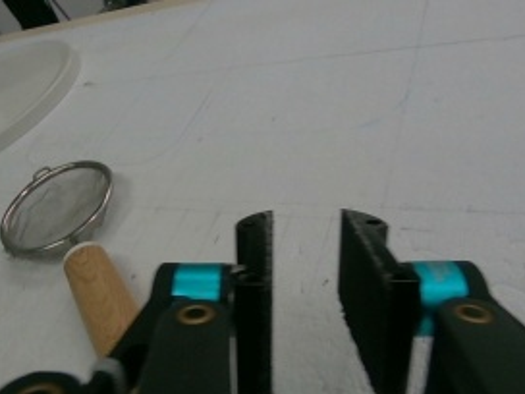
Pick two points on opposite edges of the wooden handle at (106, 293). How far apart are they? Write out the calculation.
Real size ≈ 2.1 cm
Endpoints: (78, 306), (124, 286)
Size in pixels = √((124 - 78)² + (306 - 286)²) = 50 px
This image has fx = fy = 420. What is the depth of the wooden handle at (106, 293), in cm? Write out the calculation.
Depth = focal length × real size / size in pixels = 420 × 2.1 / 50 = 17.6 cm
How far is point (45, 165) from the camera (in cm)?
30.0
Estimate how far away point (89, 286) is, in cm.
18.0
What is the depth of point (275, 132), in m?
0.236
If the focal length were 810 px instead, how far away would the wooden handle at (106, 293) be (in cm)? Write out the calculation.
Depth = focal length × real size / size in pixels = 810 × 2.1 / 50 = 34.0 cm
